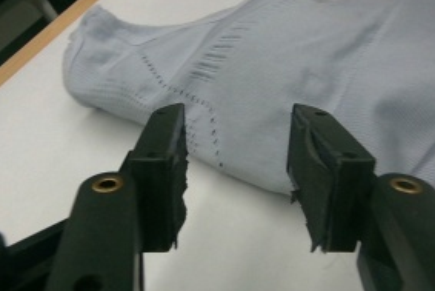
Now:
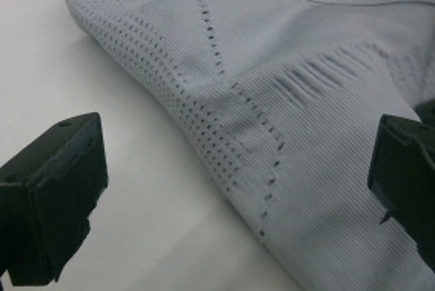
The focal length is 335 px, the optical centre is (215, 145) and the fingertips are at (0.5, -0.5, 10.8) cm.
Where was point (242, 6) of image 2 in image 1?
[168, 43]
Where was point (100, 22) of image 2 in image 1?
[88, 91]
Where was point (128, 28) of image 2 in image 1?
[104, 87]
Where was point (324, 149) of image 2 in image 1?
[232, 97]
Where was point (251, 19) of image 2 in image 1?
[175, 48]
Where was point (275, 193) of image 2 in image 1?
[218, 136]
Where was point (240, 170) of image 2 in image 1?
[195, 135]
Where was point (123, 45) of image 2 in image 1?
[106, 97]
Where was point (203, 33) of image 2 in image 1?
[146, 68]
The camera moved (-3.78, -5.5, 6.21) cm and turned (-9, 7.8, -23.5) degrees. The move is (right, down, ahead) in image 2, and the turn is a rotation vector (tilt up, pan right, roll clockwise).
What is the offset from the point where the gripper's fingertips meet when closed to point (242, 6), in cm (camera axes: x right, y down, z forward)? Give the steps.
In image 1: (168, 43)
Lens distortion: small
Corrected for the turn = (168, 43) rotated by (9, -7.8, 23.5) degrees = (177, -41)
Shift in x = 177 - 242 = -65 px
Pixels from centre = 177 - 215 = -38 px
Depth = (focal length · move right - pixels from centre · move ahead) / shift = (335 · (-3.78) - (-38) · 6.21) / (-65) = (-1266.3 - (-235.98)) / (-65) = -1030.32 / (-65) = 15.9 cm
Right of the camera = (x - centre x) · depth / focal length = (242 - 215) · 15.9 / 335 = 1.3 cm
Down from the camera = (y - centre y) · depth / focal length = (6 - 145) · 15.9 / 335 = -6.6 cm
From the fingertips = (right, down, depth) - fingertips = (1.3, -6.6, 15.9) - (0.5, -0.5, 10.8) = (0.8, -6.1, 5.1) cm
Between the fingers? no
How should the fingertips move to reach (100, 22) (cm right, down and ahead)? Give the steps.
In image 1: (88, 91)
Lens distortion: small
Corrected for the turn = (88, 91) rotated by (9, -7.8, 23.5) degrees = (74, -31)
Shift in y = -31 - 22 = -53 px
Pixels from centre = -31 - 145 = -176 px
Depth = (focal length · move down - pixels from centre · move ahead) / shift = (335 · (-5.5) - (-176) · 6.21) / (-53) = (-1842.5 - (-1092.96)) / (-53) = -749.54 / (-53) = 14.1 cm
Right of the camera = (x - centre x) · depth / focal length = (100 - 215) · 14.1 / 335 = -4.8 cm
Down from the camera = (y - centre y) · depth / focal length = (22 - 145) · 14.1 / 335 = -5.2 cm
From the fingertips = (right, down, depth) - fingertips = (-4.8, -5.2, 14.1) - (0.5, -0.5, 10.8) = (-5.3, -4.7, 3.3) cm
Between the fingers? no
